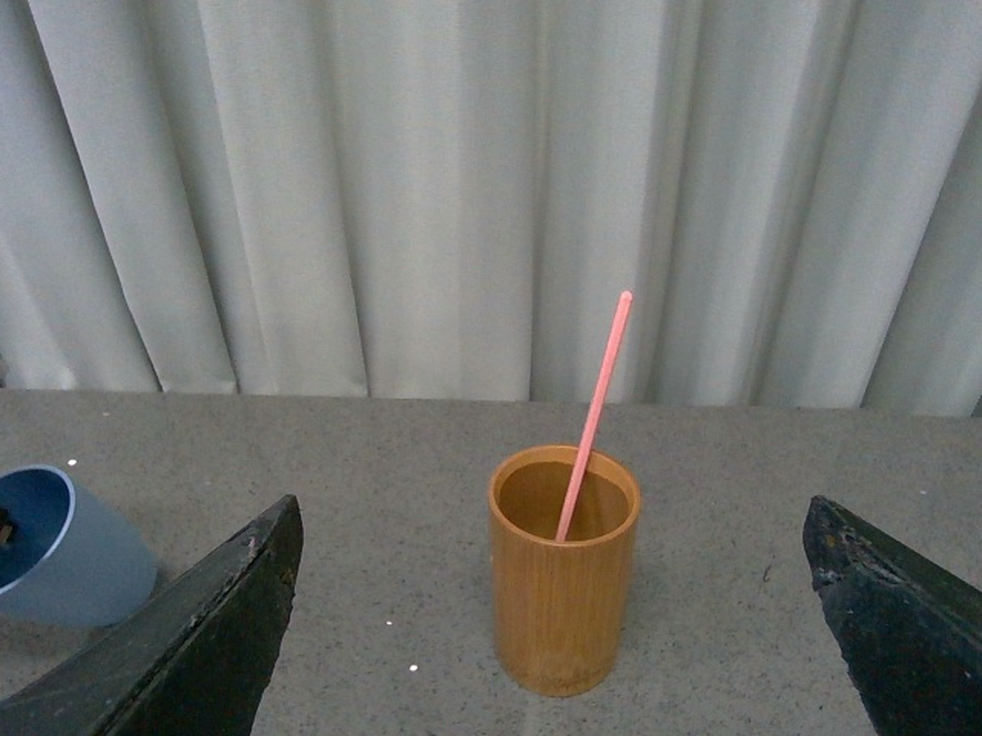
- Grasp planning: width of the orange-brown holder at (x=562, y=591) in millimetres? Roughly is fine.
- 75 mm
- Actual length of the orange-brown holder at (x=562, y=591), please. Answer in millimetres. Roughly is fine.
- 150 mm
- Which lies at a shorter distance from the camera: the white curtain at (x=461, y=184) or the orange-brown holder at (x=562, y=591)?
- the orange-brown holder
- distance camera the blue cup at (x=68, y=549)
Answer in millimetres. Roughly is fine.
- 336 mm
